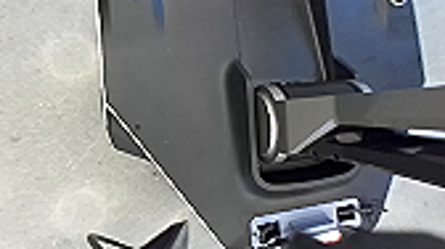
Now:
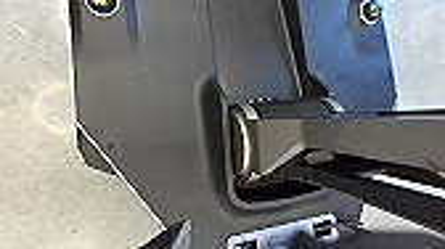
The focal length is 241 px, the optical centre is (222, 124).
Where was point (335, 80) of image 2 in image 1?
[360, 63]
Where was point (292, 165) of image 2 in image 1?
[322, 144]
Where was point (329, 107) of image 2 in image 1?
[357, 88]
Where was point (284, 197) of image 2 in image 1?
[308, 180]
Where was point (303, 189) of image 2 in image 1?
[328, 173]
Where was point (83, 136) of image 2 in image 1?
[114, 119]
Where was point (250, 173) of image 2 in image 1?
[276, 153]
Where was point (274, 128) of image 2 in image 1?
[303, 106]
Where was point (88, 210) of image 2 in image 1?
[112, 194]
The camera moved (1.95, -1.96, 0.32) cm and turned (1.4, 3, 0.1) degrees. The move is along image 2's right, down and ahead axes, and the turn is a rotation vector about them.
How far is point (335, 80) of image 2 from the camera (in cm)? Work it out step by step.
Match in image 1: (360, 63)
Lens distortion: small
Without the rotation = (360, 63) rotated by (-1.4, -3, -0.1) degrees = (343, 71)
Shift in y = 71 - 80 = -9 px, too small to triangulate
Depth ≈ 49.9 cm
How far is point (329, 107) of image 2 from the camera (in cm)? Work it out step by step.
Match in image 1: (357, 88)
Lens distortion: small
Without the rotation = (357, 88) rotated by (-1.4, -3, -0.1) degrees = (340, 95)
Shift in y = 95 - 107 = -12 px
Pixels from centre = 95 - 124 = -29 px
Depth = (focal length × move down - pixels from centre × move ahead) / shift = (241 × (-1.96) - (-29) × 0.32) / (-12) = (-472.36 - (-9.28)) / (-12) = -463.08 / (-12) = 38.6 cm
